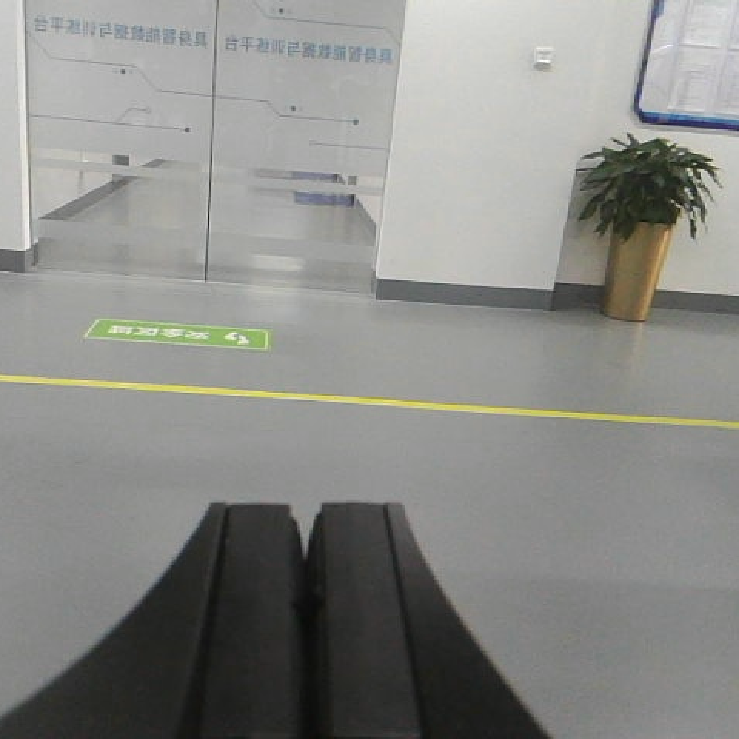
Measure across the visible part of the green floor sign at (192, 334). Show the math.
Real size ≈ 75.6 cm
Opposite edges: (90, 327), (270, 341)
Size in the image = √((270 − 90)² + (341 − 327)²) = 181 px
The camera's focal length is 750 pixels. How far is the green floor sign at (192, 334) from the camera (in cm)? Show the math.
Depth = focal length × real size ÷ size in the image = 750 × 75.6 ÷ 181 = 313.3 cm
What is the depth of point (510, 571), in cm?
174.9
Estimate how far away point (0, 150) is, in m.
3.76
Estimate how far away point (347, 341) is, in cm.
323.9
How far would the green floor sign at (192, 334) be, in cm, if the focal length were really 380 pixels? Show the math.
Depth = focal length × real size ÷ size in the image = 380 × 75.6 ÷ 181 = 158.7 cm
